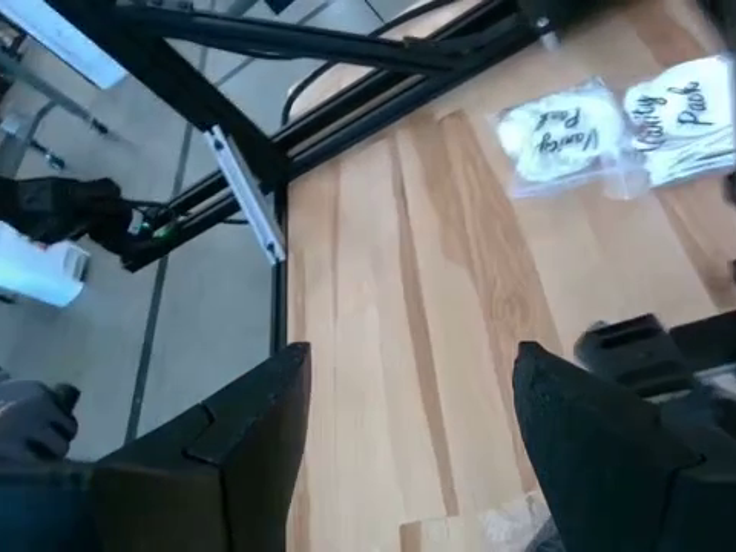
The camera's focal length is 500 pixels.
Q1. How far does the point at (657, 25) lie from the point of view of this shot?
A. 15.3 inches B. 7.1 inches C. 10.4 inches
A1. A. 15.3 inches

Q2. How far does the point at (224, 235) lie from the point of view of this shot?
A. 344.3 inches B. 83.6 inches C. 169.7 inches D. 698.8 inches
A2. B. 83.6 inches

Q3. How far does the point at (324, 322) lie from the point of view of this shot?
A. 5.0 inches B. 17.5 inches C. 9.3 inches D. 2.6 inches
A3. B. 17.5 inches

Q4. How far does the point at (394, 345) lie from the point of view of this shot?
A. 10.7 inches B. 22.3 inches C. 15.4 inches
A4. C. 15.4 inches

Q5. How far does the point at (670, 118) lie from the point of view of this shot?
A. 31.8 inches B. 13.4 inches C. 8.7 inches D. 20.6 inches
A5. B. 13.4 inches

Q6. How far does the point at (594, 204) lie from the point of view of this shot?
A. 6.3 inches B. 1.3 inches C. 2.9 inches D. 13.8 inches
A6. D. 13.8 inches

